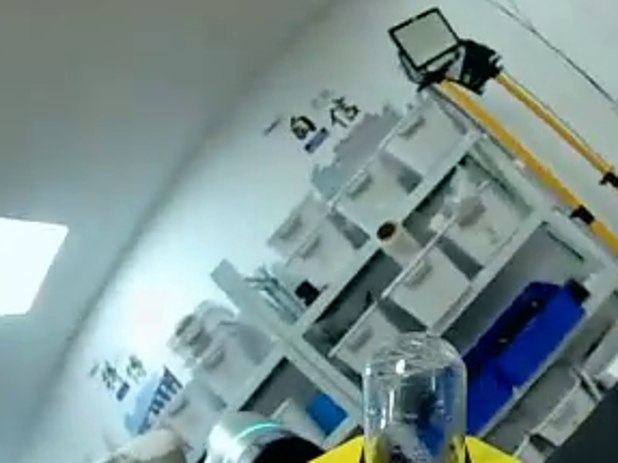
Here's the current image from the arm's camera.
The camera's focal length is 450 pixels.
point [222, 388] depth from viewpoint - 2015mm
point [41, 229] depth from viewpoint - 2017mm
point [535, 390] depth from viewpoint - 1788mm
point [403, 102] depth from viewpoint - 2370mm
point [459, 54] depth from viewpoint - 1696mm
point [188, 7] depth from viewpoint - 1845mm
